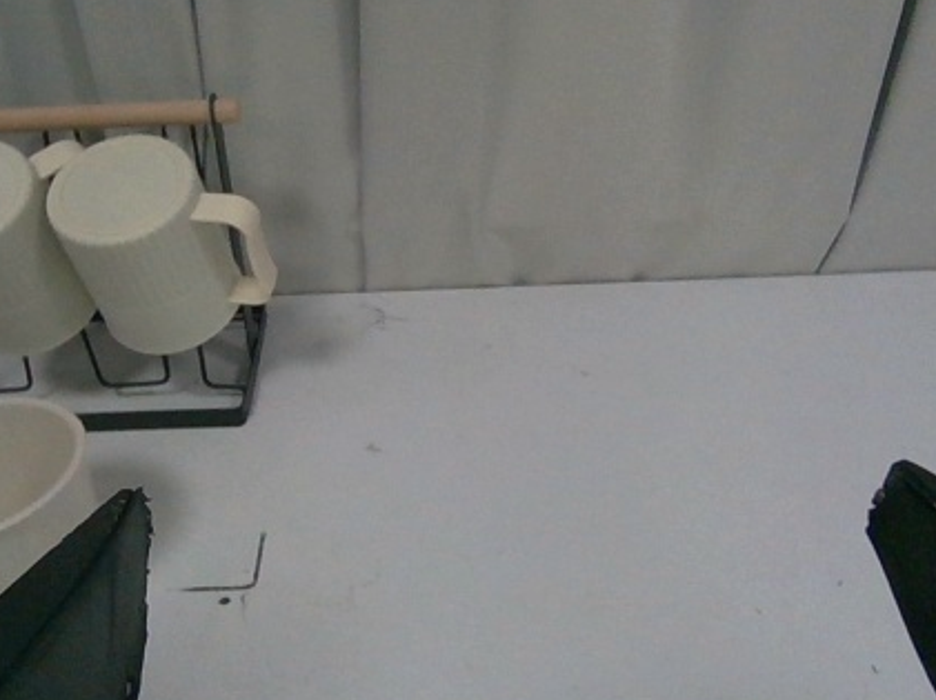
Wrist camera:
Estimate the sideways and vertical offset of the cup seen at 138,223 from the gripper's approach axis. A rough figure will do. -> left by 0.14 m, down by 0.11 m
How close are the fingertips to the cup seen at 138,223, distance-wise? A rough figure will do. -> ~0.36 m
